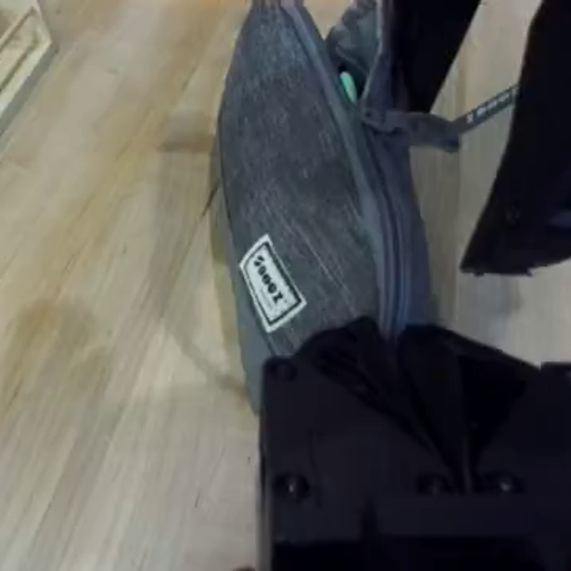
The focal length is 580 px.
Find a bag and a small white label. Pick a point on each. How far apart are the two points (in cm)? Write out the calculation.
Bag: pixel (321, 222), depth ~ 21.3 cm
Small white label: pixel (278, 298), depth ~ 22.9 cm
Difference across the image ~ 3.2 cm
Depth difference = 22.9 - 21.3 = 1.6 cm
Total distance = sqrt(difference across the image**2 + depth difference**2) = sqrt(3.2**2 + 1.6**2) = 3.6 cm
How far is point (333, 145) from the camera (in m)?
0.219
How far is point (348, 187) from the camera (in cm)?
20.3
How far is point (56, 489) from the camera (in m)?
0.236
